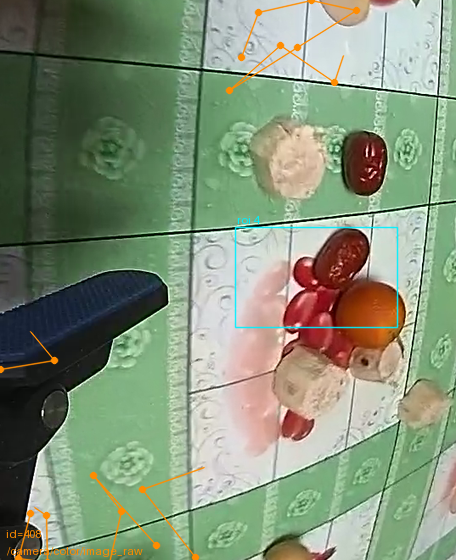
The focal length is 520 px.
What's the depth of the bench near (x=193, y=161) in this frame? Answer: 18.1 cm
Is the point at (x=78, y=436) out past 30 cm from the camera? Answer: nope
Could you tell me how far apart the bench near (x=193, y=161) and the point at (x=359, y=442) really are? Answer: 19.3 cm
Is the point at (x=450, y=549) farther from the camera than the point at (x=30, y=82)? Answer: yep
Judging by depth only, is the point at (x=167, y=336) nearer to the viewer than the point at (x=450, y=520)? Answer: yep
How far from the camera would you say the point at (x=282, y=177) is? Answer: 18.7 cm
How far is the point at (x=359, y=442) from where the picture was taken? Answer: 28.7 cm
